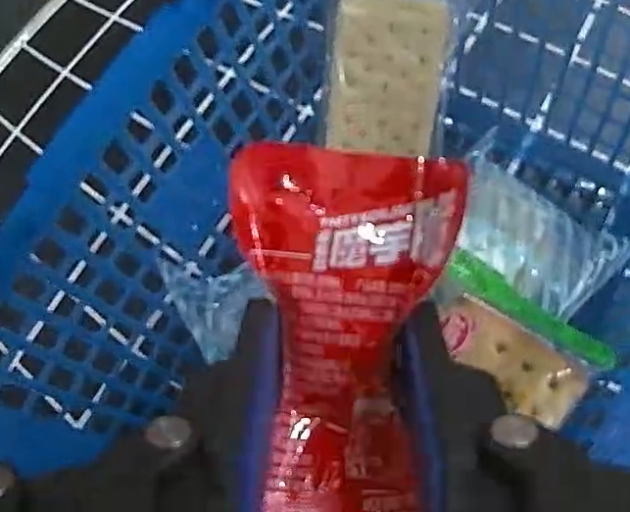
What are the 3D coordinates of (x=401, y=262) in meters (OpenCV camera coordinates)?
(0.017, 0.001, 0.120)

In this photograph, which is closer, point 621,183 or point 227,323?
point 227,323

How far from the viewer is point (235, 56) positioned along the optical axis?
0.18 meters

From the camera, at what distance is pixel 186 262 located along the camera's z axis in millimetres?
210

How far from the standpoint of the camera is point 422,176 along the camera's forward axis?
0.12 m

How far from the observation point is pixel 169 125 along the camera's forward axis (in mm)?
172

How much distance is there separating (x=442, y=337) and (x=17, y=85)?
1.088 feet

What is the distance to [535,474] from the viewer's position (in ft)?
0.23

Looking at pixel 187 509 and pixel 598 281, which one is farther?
pixel 598 281

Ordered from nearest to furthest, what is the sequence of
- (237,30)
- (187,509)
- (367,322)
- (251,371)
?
(187,509), (251,371), (367,322), (237,30)

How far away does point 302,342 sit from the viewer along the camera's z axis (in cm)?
11.9

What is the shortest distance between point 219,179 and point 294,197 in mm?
92

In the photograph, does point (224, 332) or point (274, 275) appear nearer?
point (274, 275)

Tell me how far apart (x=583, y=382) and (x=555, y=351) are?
0.049 ft

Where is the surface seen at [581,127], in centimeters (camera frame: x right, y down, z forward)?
(12.3, -5.7, 25.3)

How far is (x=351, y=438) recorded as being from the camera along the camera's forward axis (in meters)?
0.12

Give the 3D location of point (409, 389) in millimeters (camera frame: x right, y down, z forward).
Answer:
(15, 23, 99)

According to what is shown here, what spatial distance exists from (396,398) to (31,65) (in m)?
0.33

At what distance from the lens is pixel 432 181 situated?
0.12m

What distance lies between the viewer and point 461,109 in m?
0.27

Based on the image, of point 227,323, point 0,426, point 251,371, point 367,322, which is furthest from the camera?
point 227,323

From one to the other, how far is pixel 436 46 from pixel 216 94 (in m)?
0.08
